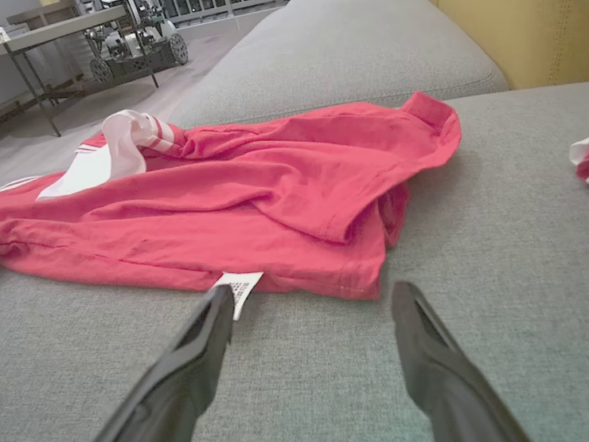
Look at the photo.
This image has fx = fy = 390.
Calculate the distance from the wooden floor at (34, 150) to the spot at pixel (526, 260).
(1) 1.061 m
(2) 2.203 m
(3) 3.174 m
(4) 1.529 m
2
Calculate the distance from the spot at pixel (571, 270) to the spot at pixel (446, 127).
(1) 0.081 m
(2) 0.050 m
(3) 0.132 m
3
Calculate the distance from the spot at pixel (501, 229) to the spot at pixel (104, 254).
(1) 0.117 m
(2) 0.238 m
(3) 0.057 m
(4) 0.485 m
2
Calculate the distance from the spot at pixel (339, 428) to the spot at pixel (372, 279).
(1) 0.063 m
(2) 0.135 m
1
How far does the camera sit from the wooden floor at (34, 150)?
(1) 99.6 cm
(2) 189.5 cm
2
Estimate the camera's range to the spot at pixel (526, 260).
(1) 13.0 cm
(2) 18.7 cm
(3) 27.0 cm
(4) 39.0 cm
2
